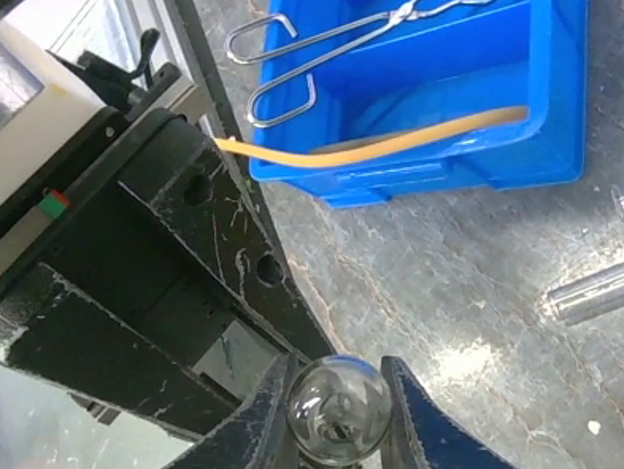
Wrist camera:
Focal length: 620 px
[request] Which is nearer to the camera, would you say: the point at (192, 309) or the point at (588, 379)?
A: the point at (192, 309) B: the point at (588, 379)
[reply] A: the point at (192, 309)
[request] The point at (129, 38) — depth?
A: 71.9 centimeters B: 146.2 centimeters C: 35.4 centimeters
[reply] A: 71.9 centimeters
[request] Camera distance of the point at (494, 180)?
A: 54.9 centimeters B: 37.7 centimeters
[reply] B: 37.7 centimeters
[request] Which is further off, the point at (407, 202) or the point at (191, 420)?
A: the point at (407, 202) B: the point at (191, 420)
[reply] A: the point at (407, 202)
